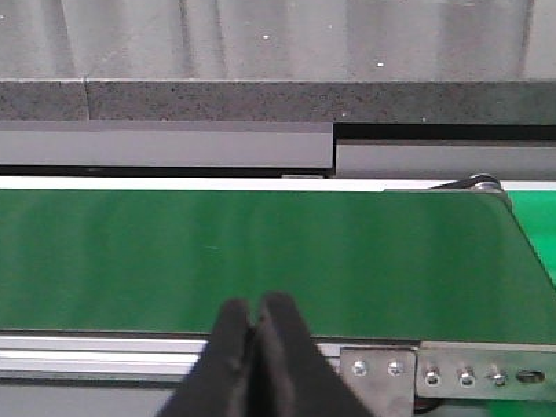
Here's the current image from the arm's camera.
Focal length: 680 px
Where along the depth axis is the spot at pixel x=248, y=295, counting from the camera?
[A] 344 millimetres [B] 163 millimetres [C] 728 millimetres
A
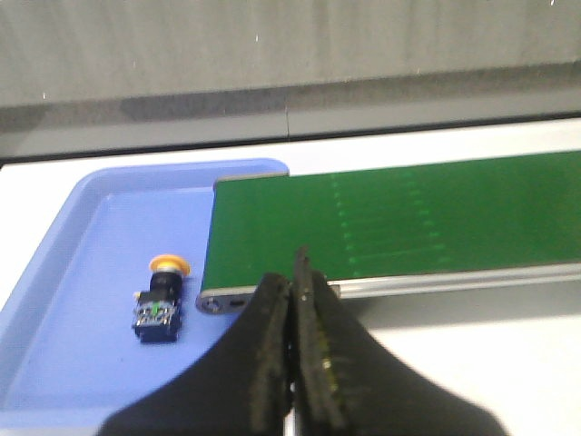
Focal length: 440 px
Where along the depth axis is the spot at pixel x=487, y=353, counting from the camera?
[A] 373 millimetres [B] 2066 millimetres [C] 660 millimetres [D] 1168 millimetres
A
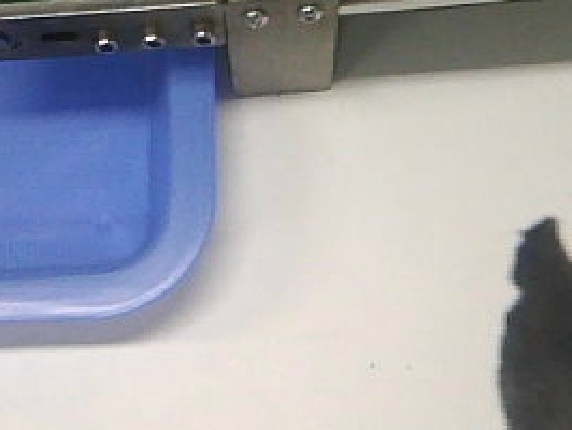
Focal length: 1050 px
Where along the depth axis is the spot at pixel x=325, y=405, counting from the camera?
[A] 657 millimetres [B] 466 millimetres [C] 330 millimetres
C
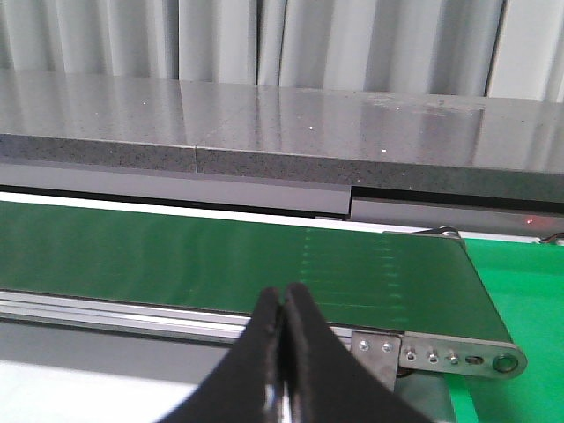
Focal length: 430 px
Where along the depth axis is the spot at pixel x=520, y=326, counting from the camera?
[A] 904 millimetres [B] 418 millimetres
B
